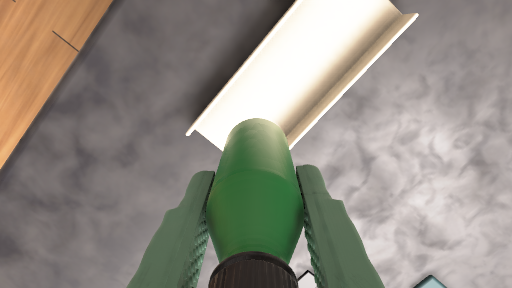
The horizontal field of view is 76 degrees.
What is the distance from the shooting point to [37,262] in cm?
41.2

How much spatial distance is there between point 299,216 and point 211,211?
0.108 feet

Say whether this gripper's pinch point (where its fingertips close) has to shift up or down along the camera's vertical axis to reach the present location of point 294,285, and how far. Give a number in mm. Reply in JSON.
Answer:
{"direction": "down", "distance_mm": 18}

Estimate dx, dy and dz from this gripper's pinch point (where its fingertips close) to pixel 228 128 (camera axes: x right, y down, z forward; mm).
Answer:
(-29, -36, 183)

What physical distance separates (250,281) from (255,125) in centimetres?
11.6

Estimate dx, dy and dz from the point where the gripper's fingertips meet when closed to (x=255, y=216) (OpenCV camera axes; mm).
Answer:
(0, 4, -59)

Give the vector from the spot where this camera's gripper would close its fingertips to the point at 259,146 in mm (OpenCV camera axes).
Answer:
(1, -19, -14)

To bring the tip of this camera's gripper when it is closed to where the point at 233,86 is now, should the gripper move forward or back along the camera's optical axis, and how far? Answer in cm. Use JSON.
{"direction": "forward", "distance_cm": 16.9}

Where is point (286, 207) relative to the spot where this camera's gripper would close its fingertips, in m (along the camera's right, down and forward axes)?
(0.011, 0.003, -0.050)

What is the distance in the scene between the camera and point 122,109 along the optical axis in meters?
0.348

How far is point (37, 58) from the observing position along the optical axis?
107.9cm

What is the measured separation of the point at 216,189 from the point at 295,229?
0.034 m

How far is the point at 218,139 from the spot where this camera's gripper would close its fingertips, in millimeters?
193

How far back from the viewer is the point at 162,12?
31.7 centimetres

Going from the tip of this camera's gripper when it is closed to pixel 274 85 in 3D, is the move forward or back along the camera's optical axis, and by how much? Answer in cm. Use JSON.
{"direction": "forward", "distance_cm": 16.8}

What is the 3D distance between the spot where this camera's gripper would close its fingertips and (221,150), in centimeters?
19.9

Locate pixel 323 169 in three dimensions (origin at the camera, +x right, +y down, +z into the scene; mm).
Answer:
(75, 28, 368)

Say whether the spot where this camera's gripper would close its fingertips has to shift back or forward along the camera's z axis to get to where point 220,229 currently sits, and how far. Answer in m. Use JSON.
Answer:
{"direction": "back", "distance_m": 0.056}

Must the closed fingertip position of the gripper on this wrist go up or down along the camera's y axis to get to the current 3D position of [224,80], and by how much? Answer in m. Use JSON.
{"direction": "up", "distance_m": 0.085}

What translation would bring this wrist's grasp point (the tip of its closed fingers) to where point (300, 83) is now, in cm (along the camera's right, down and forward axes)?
(4.5, -8.1, 16.7)
